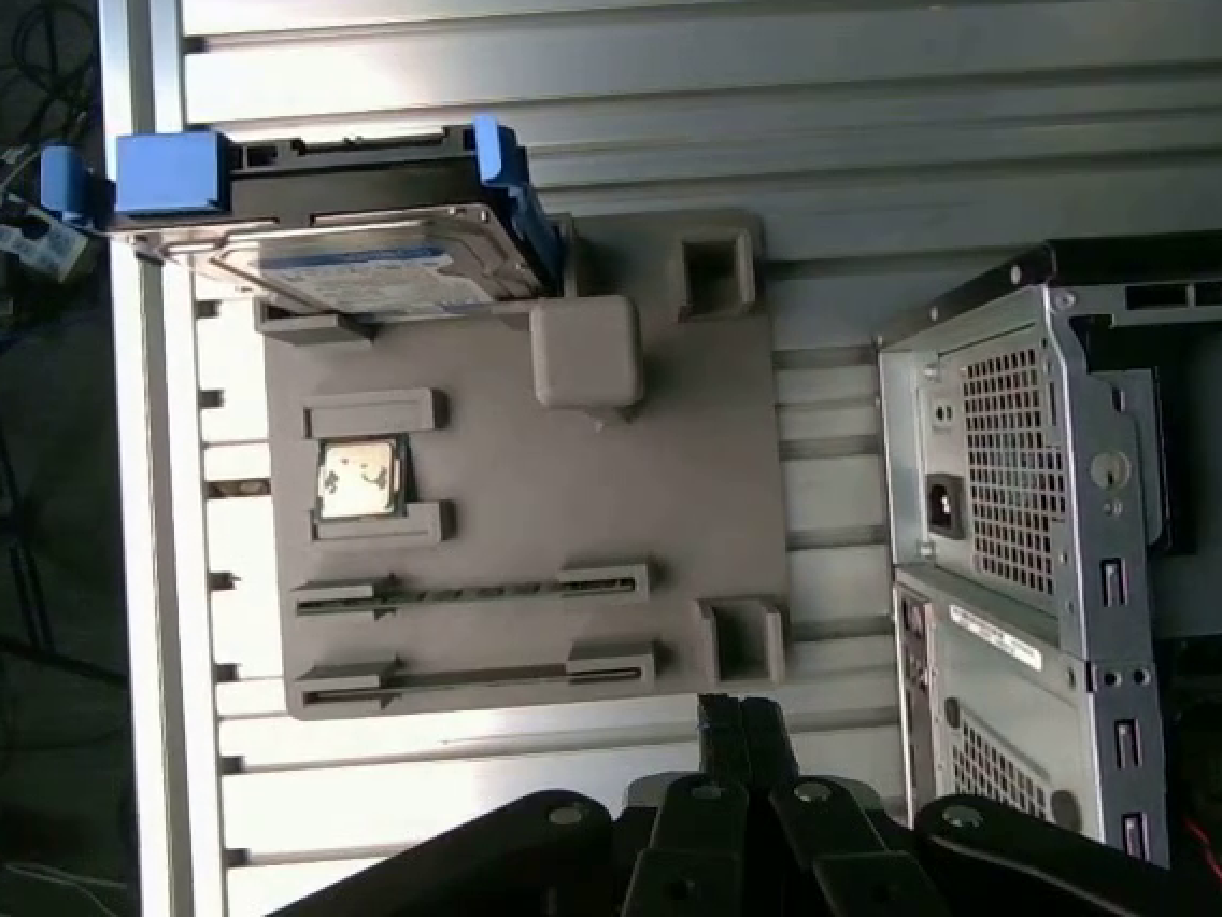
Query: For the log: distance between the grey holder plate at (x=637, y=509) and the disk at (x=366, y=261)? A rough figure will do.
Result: roughly 16cm
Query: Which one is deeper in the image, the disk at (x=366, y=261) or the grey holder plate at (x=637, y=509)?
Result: the grey holder plate
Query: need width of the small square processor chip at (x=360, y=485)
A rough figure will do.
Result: roughly 3cm
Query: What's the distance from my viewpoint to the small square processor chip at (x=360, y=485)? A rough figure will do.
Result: roughly 35cm
